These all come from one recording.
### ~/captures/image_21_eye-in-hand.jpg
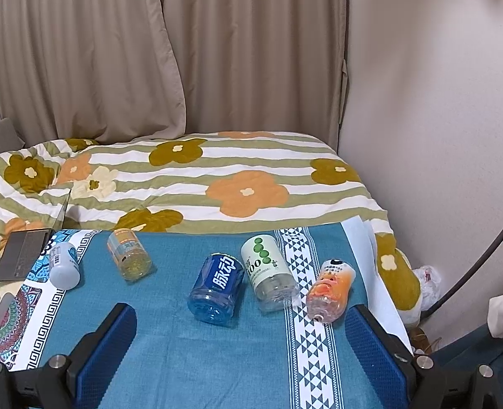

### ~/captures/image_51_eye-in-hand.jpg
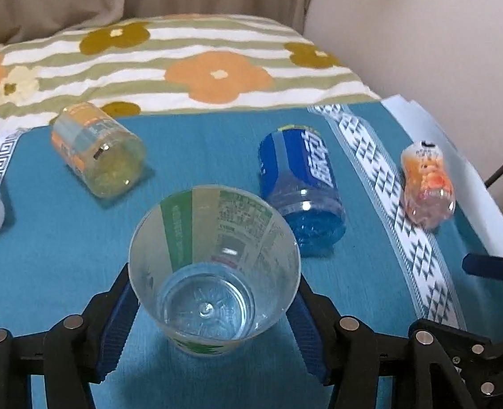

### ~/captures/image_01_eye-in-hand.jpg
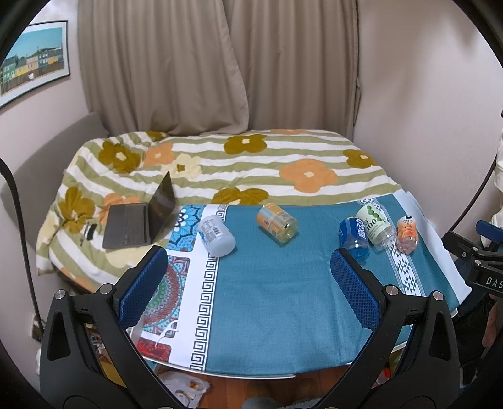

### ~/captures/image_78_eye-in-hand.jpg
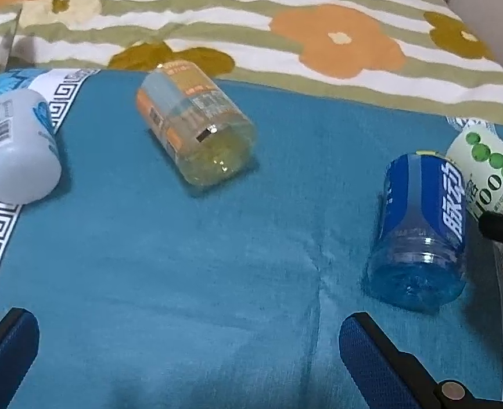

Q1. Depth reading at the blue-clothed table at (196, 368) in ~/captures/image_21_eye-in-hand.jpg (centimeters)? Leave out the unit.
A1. 28.2

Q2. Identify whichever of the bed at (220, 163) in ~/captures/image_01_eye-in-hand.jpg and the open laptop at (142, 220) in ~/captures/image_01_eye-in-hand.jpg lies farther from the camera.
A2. bed

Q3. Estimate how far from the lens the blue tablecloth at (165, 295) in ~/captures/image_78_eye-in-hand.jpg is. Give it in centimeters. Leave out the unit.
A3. 21.7

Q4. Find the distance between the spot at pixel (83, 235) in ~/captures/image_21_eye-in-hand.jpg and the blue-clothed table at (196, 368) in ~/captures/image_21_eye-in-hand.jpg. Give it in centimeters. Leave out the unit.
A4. 39.2

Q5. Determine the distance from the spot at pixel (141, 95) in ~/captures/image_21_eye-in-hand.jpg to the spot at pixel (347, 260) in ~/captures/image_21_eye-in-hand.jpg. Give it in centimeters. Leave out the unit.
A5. 132.6

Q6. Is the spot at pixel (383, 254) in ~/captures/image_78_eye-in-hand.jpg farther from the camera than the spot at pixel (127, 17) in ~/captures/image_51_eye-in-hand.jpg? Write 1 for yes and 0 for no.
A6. 0

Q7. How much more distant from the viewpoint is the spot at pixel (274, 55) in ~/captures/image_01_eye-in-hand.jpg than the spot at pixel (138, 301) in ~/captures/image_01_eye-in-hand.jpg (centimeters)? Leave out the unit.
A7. 107.2

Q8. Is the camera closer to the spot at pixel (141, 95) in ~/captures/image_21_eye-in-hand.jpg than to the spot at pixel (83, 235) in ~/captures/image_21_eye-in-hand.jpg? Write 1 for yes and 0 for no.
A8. 0

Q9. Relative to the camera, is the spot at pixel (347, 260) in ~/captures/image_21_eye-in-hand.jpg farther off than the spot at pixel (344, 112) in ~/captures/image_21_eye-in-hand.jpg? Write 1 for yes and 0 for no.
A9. 0

